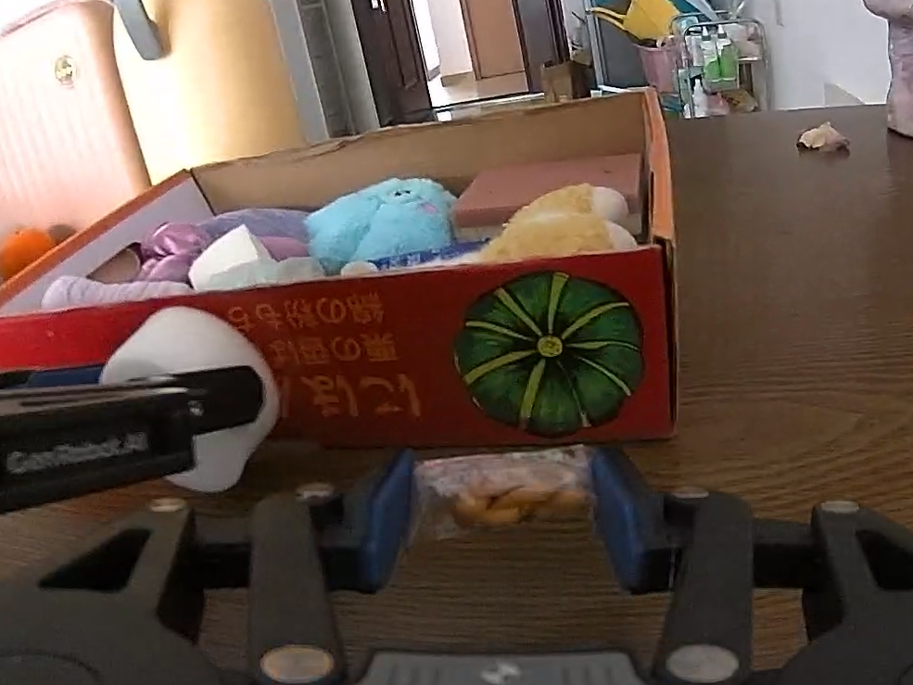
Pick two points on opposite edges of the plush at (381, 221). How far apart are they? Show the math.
True size ≈ 8.4 cm
Opposite edges: (309, 239), (453, 205)
Size in pixels = √((453 − 309)² + (239 − 205)²) = 148 px
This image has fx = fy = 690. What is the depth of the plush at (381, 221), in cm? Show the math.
Distance from the camera = focal length × true size ÷ size in pixels = 690 × 8.4 ÷ 148 = 39.2 cm
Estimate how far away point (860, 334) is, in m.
0.255
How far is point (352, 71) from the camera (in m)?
4.004
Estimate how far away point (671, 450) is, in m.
0.219
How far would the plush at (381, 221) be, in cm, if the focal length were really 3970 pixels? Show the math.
Distance from the camera = focal length × true size ÷ size in pixels = 3970 × 8.4 ÷ 148 = 225.3 cm
